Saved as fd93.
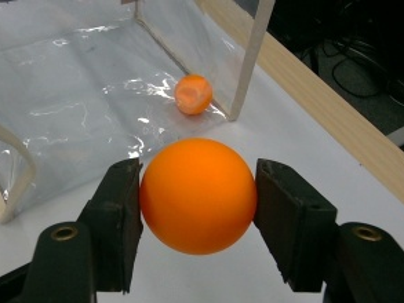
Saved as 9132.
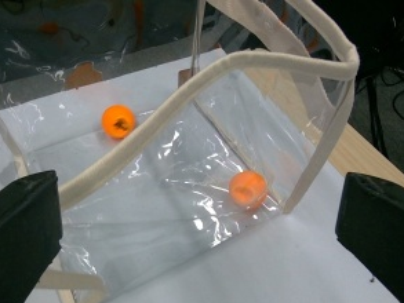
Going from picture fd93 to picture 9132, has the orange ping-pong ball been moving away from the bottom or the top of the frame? the top
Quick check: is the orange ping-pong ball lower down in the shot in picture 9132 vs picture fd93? yes
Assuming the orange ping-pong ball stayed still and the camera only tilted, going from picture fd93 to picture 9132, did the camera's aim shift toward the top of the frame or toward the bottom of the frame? toward the top of the frame
